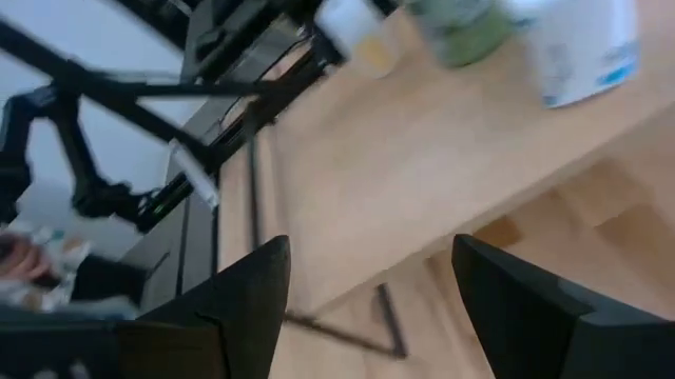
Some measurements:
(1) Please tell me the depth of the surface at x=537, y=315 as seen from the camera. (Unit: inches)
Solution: 2.6 inches.
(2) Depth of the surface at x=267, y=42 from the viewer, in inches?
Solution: 33.7 inches.
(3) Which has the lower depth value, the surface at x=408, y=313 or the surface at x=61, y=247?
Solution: The surface at x=408, y=313.
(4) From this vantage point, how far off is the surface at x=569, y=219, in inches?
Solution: 10.5 inches.
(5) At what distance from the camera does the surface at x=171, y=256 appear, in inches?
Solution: 97.8 inches.
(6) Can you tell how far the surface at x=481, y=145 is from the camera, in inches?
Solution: 6.9 inches.
